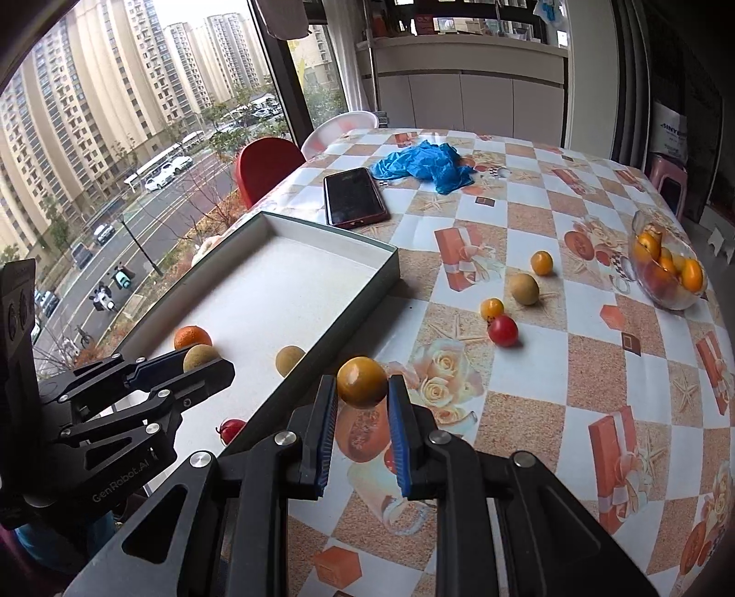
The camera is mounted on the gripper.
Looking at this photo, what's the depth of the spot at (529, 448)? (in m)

0.147 m

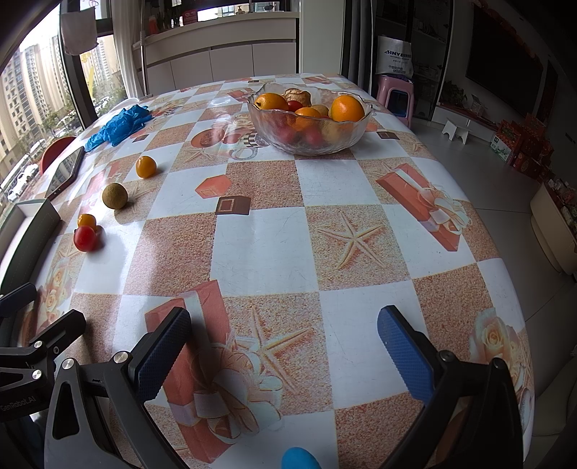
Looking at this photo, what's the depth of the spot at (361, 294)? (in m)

0.119 m

